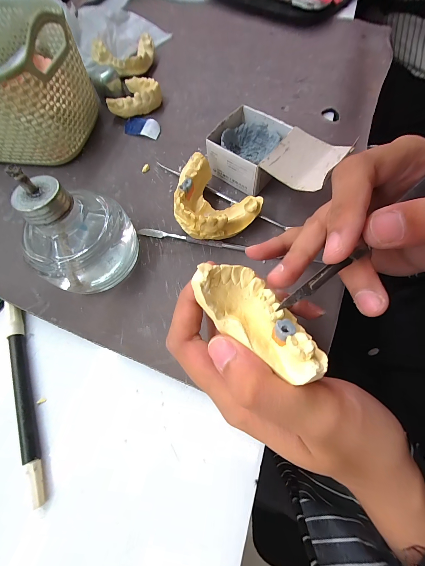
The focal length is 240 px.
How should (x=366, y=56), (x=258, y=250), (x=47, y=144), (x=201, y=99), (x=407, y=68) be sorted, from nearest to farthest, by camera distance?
(x=258, y=250)
(x=47, y=144)
(x=201, y=99)
(x=366, y=56)
(x=407, y=68)

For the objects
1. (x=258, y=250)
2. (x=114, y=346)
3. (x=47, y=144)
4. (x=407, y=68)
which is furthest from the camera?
(x=407, y=68)

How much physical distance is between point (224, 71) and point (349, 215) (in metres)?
0.31

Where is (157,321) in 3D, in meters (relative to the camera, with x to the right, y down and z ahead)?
(-0.041, 0.029, 0.183)

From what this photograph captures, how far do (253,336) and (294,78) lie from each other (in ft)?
1.04

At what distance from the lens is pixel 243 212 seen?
0.643 ft

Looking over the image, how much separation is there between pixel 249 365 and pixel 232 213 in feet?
0.45

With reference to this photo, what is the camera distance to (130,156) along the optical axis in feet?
0.82

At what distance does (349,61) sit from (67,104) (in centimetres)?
32.4

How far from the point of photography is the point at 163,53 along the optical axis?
1.042ft

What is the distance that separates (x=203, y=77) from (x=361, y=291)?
0.32 metres

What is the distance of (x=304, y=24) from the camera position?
0.32 m

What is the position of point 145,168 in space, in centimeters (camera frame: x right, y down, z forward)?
(-6.6, -11.3, 24.0)

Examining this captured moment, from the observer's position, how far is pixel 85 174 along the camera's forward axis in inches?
9.55

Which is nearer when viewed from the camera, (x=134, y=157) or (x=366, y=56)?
(x=134, y=157)

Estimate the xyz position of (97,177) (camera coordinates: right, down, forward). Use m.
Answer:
(-0.113, -0.104, 0.240)

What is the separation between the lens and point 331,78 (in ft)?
0.92

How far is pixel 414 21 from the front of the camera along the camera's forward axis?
1.725ft

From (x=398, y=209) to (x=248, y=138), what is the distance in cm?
17.2

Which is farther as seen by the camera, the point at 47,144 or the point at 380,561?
the point at 47,144

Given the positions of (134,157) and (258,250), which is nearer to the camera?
(258,250)

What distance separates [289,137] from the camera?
200 mm

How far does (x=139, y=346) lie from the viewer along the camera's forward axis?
173mm
